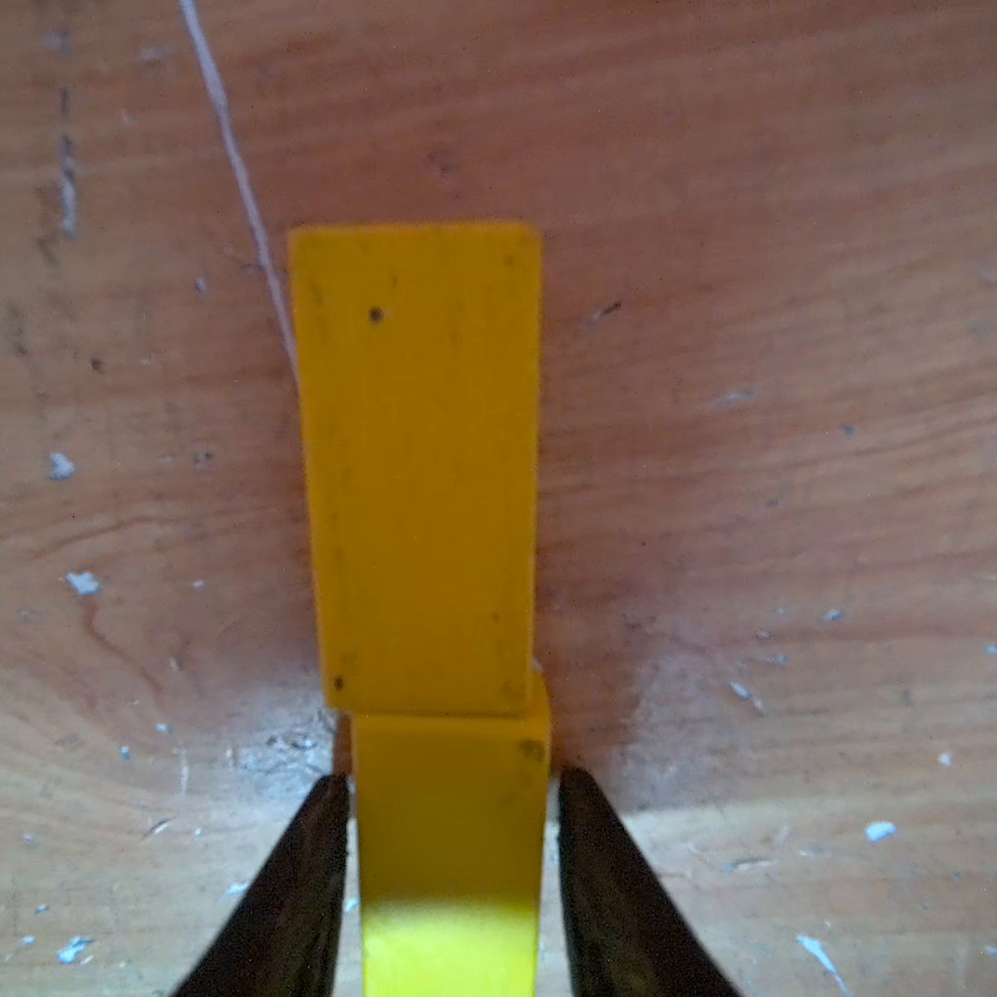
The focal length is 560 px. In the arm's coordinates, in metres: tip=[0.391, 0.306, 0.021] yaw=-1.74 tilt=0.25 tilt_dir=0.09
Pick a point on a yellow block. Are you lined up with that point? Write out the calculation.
Yellow block: at (425, 922)
Going straight down, the gripper lands at: (461, 805)
Offset right in the picture ≈ -0.004 m
Offset up in the picture ≈ -0.007 m
Picture right, in the arm's axes = (cos(yaw), sin(yaw)) = (cos(-1.74), sin(-1.74)) = (-0.168, -0.986)
Picture up, in the arm's axes = (-sin(yaw), cos(yaw)) = (0.986, -0.168)
Move = offset right · picture right + offset up · picture up = -0.004 · (-0.168, -0.986) + (-0.007) · (0.986, -0.168) = (-0.006, 0.005) m
Target = tip + move = (0.391, 0.306) + (-0.006, 0.005) = (0.385, 0.311) m
Length of the move = √((-0.006)² + 0.005²) = 0.008 m
Lined up (within 0.02 m)? 0.008 < 0.02, so yes
